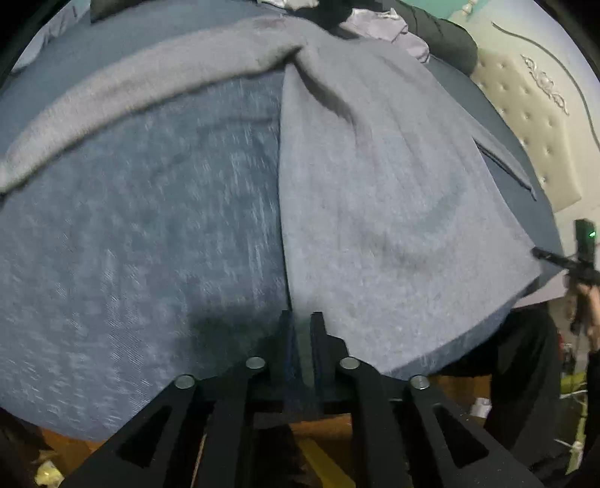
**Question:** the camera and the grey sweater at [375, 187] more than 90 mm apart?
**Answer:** Yes

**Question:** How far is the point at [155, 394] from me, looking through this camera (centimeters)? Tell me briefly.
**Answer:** From the viewpoint of this photo, the point at [155, 394] is 11.0 cm away.

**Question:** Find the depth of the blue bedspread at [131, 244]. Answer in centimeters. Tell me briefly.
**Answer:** The estimated depth of the blue bedspread at [131, 244] from the camera is 13.3 cm.

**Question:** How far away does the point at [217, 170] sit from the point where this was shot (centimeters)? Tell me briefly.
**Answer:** From the viewpoint of this photo, the point at [217, 170] is 17.7 cm away.

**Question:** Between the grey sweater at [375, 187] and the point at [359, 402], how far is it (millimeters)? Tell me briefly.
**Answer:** Going straight from the point at [359, 402] to the grey sweater at [375, 187] covers 200 mm.

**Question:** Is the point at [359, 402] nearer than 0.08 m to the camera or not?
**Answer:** Yes

